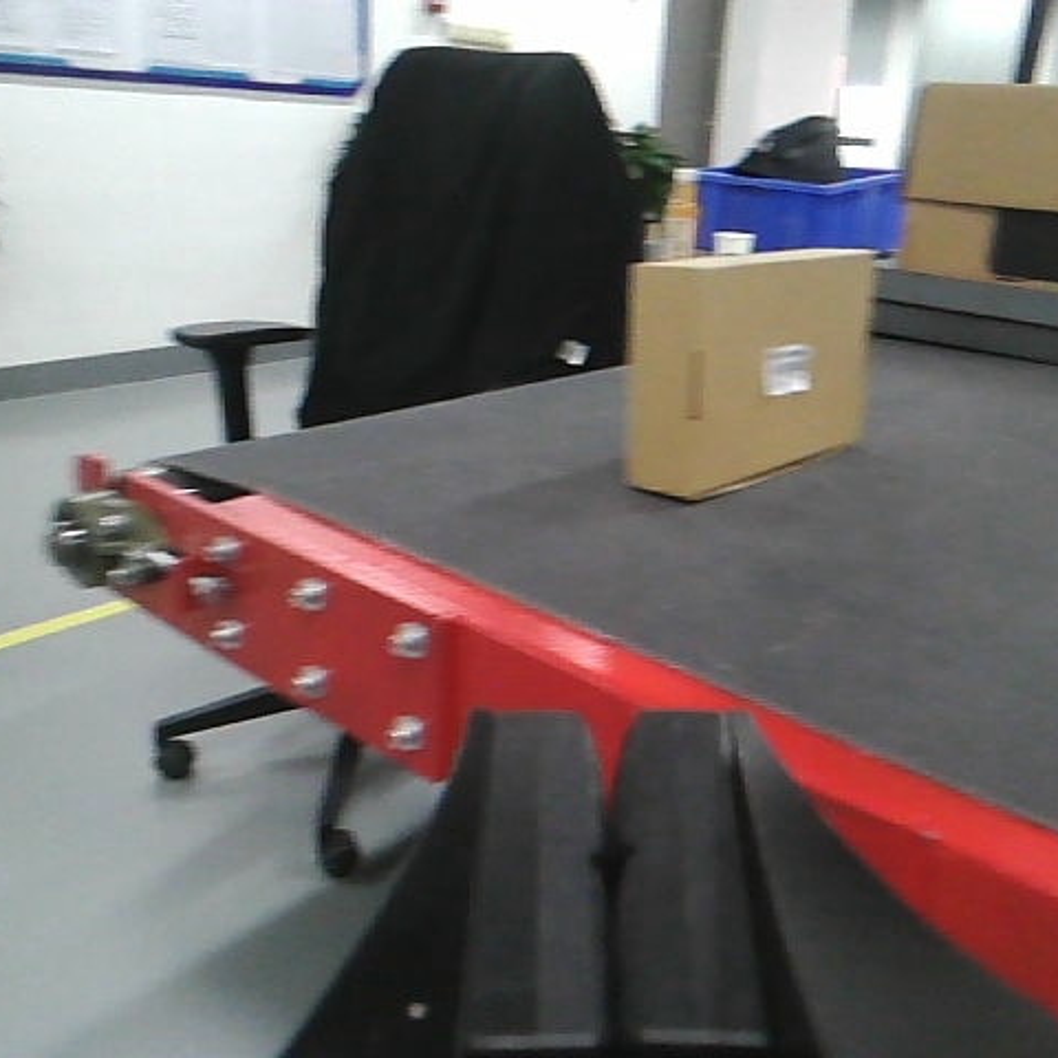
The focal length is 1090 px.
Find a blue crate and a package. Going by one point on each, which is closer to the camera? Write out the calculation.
Blue crate: at (792, 214), depth ≈ 209.0 cm
Package: at (748, 347), depth ≈ 72.9 cm
Comparison: 72.9 < 209.0
Closer to the camera: package
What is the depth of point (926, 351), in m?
1.210
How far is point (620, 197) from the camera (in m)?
1.651
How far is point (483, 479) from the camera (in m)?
0.746
